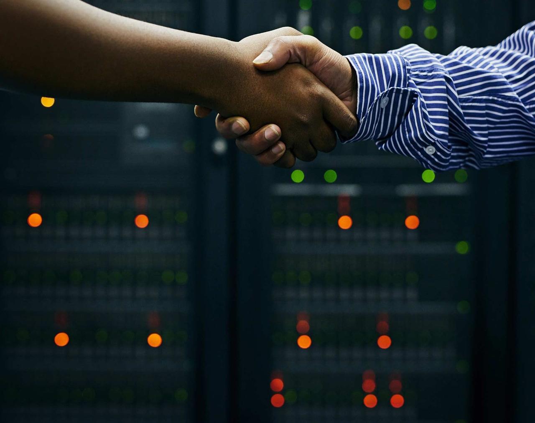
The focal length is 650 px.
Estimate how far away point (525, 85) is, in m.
0.616
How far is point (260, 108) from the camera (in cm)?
63.4
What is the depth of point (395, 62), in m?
0.611
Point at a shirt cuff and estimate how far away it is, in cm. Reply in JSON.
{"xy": [394, 110], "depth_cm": 61.4}
